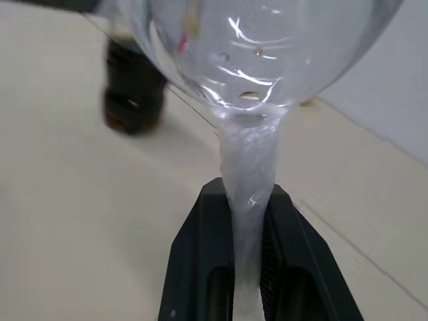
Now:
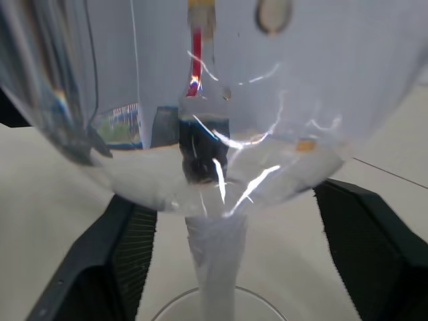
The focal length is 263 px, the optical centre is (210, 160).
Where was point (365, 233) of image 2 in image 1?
on the gripper
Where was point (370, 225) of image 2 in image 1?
on the gripper
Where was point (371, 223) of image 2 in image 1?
on the gripper
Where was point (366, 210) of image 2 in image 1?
on the gripper
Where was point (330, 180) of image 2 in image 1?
on the gripper
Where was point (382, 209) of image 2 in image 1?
on the gripper
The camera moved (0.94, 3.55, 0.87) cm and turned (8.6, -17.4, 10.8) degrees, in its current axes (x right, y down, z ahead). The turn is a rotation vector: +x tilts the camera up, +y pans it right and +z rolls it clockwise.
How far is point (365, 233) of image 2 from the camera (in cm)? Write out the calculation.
Same point in image 1: it moves with the camera, so can't triangulate
Estimated depth ~ 6.9 cm
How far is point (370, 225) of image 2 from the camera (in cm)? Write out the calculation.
Same point in image 1: it moves with the camera, so can't triangulate
Estimated depth ~ 6.7 cm
